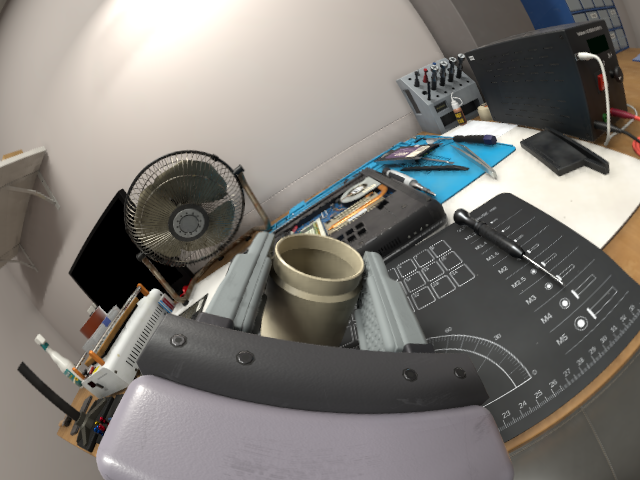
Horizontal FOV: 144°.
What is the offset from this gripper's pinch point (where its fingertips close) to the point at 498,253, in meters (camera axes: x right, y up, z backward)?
(0.139, 0.003, -0.010)

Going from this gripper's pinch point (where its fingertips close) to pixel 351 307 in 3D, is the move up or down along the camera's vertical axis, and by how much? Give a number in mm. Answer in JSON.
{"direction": "down", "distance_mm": 22}

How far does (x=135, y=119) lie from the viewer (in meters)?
0.489

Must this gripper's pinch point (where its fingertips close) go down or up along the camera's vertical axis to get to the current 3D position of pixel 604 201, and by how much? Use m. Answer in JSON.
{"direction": "up", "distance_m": 0.046}

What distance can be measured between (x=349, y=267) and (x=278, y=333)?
59 mm

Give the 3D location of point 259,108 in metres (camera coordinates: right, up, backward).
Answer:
(-0.135, 0.293, -0.508)

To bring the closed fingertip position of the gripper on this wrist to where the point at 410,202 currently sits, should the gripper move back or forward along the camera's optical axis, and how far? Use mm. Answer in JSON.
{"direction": "forward", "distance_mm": 91}

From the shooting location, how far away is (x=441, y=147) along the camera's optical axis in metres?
0.381

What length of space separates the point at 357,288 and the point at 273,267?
46 mm

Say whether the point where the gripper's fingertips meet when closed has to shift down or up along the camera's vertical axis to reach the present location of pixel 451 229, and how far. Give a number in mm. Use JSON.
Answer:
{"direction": "up", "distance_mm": 23}

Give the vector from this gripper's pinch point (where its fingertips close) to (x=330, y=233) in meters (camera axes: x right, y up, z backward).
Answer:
(0.015, 0.021, -0.155)

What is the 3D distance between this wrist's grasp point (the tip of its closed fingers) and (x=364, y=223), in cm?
13.1

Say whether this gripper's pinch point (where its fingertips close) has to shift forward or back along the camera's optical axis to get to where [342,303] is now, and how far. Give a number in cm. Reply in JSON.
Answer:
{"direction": "back", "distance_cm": 3.0}

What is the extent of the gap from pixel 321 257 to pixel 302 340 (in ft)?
0.189

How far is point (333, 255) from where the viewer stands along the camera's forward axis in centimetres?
16.4

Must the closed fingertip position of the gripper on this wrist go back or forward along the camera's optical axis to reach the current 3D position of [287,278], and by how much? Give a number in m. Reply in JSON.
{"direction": "back", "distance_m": 0.032}

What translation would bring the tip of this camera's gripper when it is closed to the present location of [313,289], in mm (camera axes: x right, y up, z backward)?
(-1, -10, 35)

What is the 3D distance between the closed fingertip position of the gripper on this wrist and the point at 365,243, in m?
0.093

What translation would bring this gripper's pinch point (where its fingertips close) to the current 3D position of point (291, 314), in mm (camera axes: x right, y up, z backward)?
(-12, -24, 29)

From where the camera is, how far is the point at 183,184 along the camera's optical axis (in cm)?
44.5
